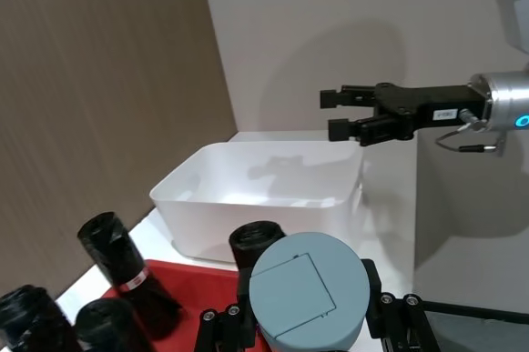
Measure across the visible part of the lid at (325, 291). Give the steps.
Real size ≈ 5.0 cm
Endpoints: (250, 296), (369, 289)
Size in the image = √((369 − 250)² + (296 − 289)²) = 119 px
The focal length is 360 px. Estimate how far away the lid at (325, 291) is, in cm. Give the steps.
Distance from the camera = focal length × real size ÷ size in the image = 360 × 5.0 ÷ 119 = 15.1 cm
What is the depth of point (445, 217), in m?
1.008
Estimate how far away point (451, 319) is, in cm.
118.8
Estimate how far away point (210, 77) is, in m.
0.900
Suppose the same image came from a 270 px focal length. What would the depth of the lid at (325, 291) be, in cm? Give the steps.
Distance from the camera = focal length × real size ÷ size in the image = 270 × 5.0 ÷ 119 = 11.3 cm
